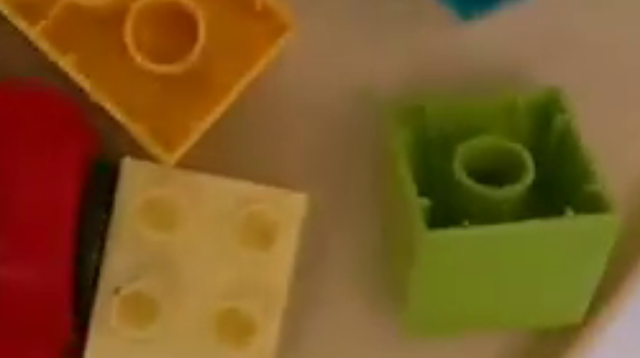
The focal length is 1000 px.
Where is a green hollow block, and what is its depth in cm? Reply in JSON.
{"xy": [505, 226], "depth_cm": 15.9}
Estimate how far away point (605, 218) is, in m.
0.158
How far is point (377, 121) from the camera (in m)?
0.190
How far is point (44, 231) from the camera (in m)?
0.162
